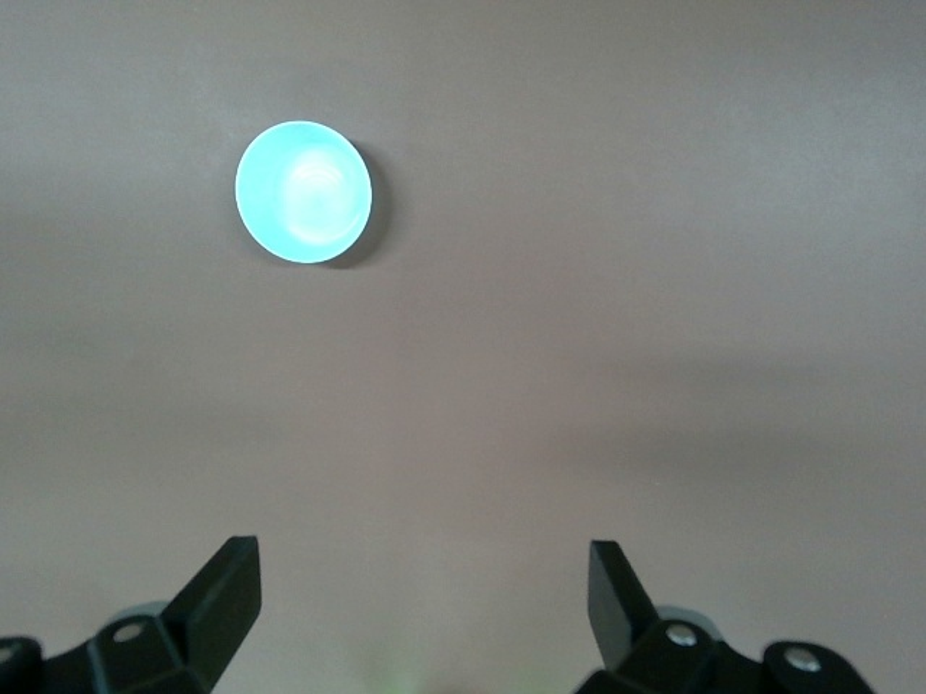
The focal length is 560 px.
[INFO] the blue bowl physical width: 11.6 centimeters.
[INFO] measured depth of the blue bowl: 51.6 centimeters.
